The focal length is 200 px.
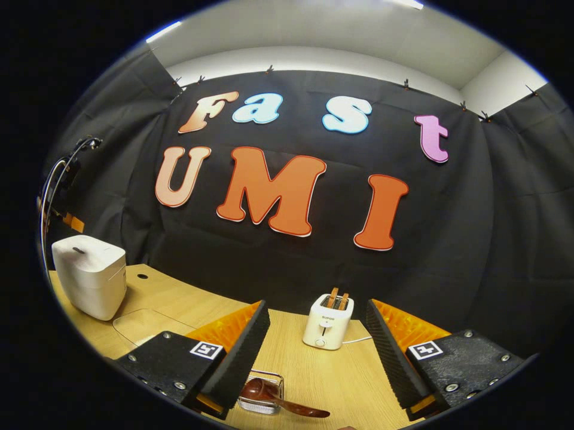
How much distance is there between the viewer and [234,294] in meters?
0.770

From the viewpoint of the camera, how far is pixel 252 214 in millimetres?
718

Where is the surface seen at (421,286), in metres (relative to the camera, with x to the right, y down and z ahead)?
(0.531, 0.332, 0.587)

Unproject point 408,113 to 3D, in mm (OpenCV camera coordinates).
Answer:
(547, -564, 659)

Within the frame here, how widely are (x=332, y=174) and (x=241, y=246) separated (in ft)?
1.534

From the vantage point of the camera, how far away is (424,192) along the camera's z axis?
0.624m

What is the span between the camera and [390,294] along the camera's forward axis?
2.135 ft

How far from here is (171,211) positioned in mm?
799

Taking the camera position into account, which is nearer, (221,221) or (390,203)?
(390,203)

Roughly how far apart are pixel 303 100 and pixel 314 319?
1.017m

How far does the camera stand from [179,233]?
78.5cm

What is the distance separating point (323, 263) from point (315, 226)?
16.6cm

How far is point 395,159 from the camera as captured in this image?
656 millimetres

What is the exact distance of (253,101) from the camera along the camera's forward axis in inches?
32.69

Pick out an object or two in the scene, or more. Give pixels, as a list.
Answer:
- clear holder [259,403]
- table [339,376]

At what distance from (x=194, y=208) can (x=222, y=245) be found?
22.0 cm
